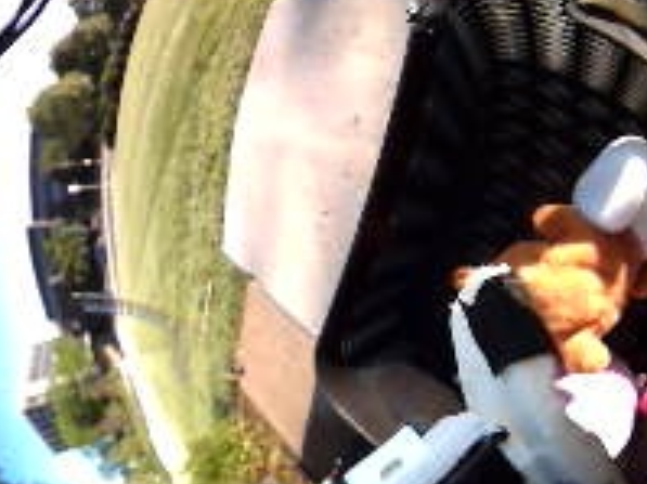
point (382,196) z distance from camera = 0.157 m
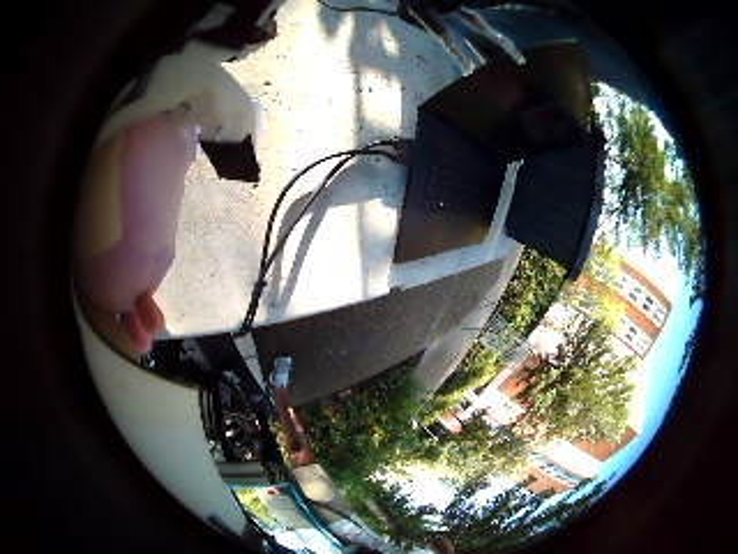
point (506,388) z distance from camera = 3.880 m
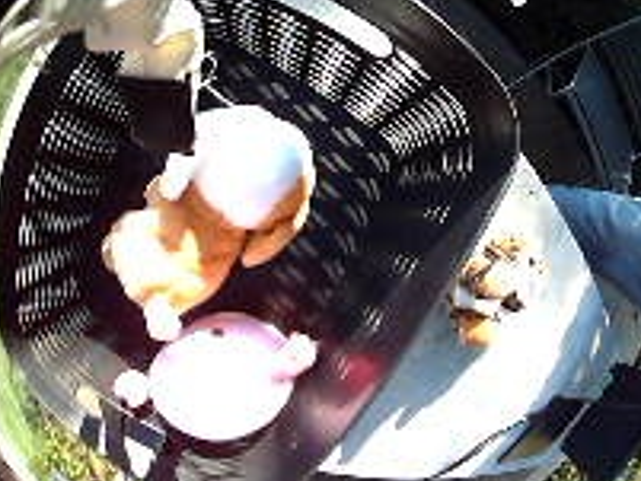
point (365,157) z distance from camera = 0.223 m
